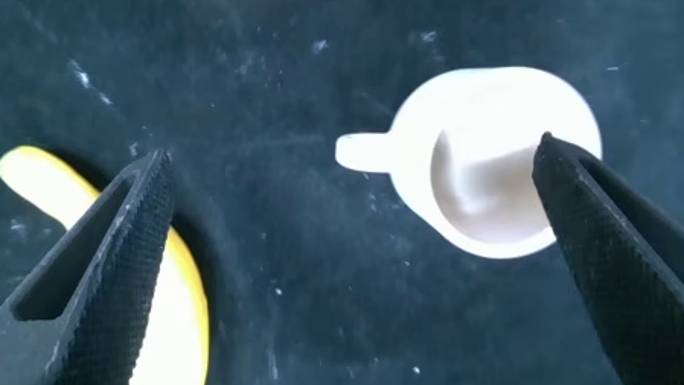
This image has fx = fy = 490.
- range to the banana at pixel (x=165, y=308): 14.7 cm
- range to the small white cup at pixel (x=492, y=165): 14.0 cm
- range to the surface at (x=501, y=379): 20.1 cm
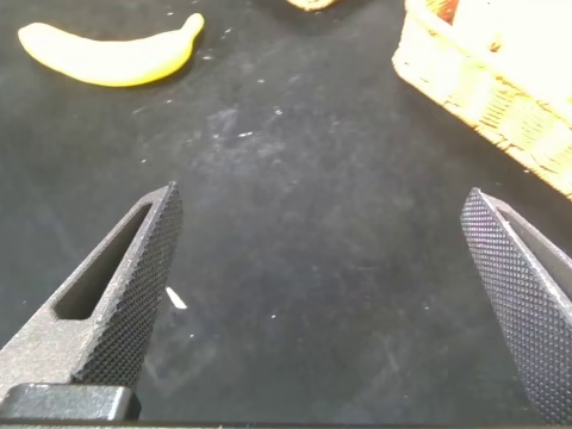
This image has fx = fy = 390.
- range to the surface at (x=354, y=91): 34.3 cm
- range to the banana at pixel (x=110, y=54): 35.7 cm
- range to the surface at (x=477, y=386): 24.3 cm
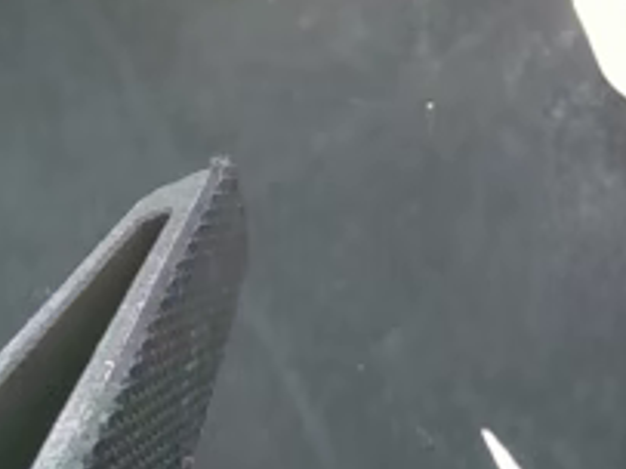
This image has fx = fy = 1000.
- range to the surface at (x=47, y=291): 39.6 cm
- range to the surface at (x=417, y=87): 35.2 cm
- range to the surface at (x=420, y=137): 34.4 cm
